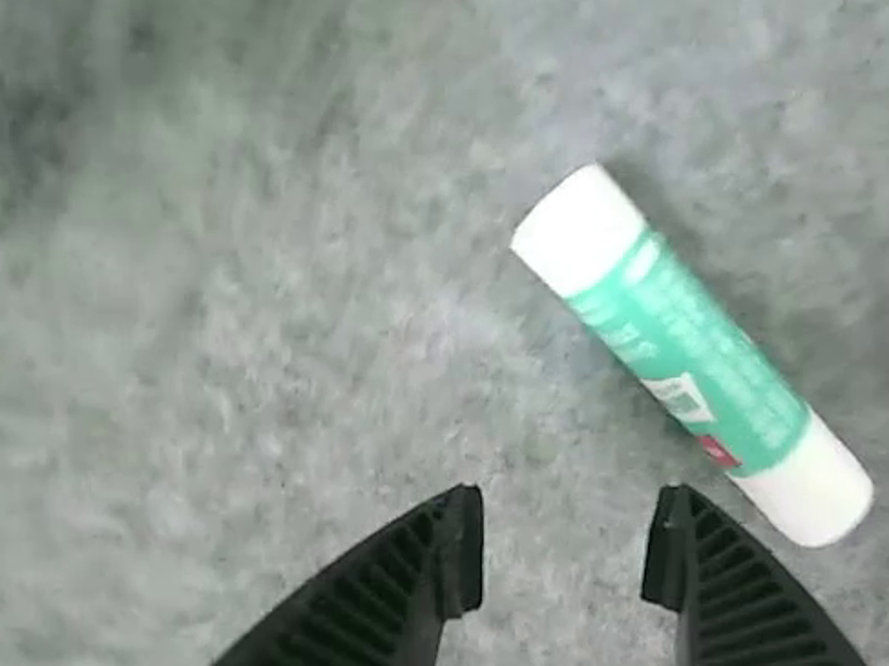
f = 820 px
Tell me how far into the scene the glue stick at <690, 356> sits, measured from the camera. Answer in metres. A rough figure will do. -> 0.15 m
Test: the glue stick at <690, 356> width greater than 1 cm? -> yes
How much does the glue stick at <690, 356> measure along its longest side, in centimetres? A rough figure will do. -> 9 cm
